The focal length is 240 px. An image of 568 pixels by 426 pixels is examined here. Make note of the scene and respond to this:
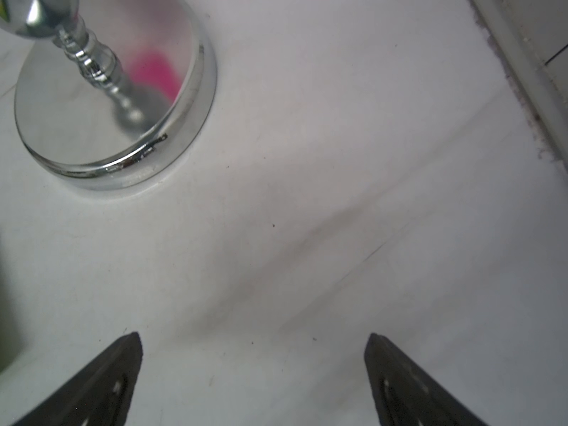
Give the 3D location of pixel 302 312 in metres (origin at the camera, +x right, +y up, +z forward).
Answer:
(0.009, -0.050, 0.132)

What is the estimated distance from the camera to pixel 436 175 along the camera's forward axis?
5.89 inches

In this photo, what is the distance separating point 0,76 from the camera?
0.183 metres

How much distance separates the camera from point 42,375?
126 millimetres

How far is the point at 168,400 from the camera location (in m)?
0.122

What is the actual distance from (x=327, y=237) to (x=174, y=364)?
0.109m

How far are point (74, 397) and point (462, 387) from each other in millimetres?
155

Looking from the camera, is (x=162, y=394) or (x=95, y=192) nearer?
(x=162, y=394)

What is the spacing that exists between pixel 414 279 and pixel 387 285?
0.046ft

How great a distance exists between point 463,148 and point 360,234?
0.077 meters

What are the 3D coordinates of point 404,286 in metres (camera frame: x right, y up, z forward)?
(0.062, -0.036, 0.134)

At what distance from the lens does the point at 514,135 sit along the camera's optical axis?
0.154 m

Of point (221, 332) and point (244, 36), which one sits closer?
point (221, 332)

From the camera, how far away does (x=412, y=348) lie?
12.7 centimetres

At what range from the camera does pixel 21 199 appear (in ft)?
0.508

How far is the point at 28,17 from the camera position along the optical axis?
9.6 centimetres

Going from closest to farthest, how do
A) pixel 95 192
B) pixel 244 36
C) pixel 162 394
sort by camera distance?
pixel 162 394 → pixel 95 192 → pixel 244 36

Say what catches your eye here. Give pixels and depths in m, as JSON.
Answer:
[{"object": "silver swirl-armed stand", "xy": [113, 110], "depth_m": 0.143}]
